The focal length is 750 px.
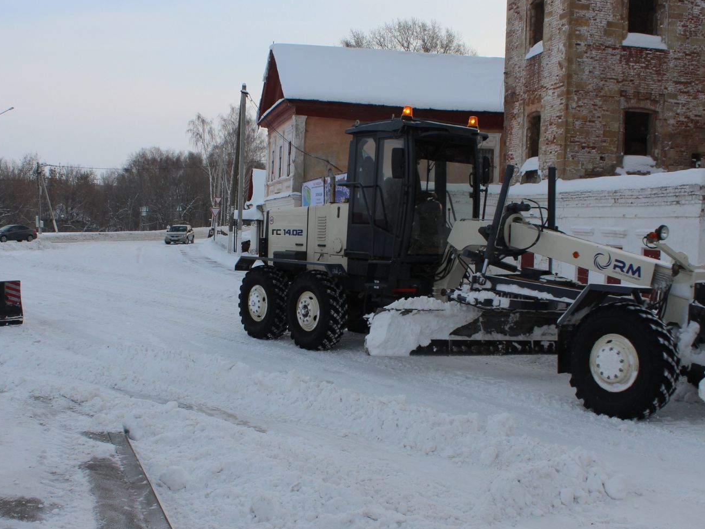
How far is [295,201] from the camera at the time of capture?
26865 millimetres

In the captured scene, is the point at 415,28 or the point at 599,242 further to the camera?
the point at 415,28

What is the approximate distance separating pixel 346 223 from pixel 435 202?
1292 mm

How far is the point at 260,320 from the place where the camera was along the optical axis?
11112 mm

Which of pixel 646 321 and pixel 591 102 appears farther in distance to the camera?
pixel 591 102

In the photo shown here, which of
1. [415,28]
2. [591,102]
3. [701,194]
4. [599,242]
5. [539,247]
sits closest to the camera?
[539,247]

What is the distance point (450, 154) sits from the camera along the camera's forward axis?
9.35 meters

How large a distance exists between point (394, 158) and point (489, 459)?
438 cm

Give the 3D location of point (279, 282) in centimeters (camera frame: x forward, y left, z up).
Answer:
(1109, 110, -27)

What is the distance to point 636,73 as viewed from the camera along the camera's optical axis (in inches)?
748

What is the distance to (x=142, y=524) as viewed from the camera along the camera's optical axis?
4.27 metres

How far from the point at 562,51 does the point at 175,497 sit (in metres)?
16.9

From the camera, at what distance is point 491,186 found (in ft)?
37.1

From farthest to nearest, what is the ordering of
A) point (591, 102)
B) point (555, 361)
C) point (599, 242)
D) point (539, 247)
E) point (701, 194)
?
point (591, 102), point (599, 242), point (701, 194), point (555, 361), point (539, 247)

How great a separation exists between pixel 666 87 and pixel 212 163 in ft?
162

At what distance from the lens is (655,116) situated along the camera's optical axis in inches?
760

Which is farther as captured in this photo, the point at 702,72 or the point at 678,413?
the point at 702,72

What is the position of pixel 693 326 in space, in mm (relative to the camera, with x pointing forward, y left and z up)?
(6919, -3091, -567)

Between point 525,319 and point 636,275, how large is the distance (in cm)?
140

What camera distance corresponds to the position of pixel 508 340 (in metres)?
8.23

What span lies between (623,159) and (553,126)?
6.28 feet

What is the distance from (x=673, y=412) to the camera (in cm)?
718

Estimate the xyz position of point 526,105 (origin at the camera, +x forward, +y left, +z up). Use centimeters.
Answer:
(2072, -471, 432)
